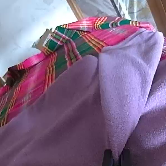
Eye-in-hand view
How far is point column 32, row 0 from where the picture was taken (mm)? 1422
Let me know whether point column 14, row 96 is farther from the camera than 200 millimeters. yes
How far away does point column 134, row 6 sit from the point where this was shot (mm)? 1830
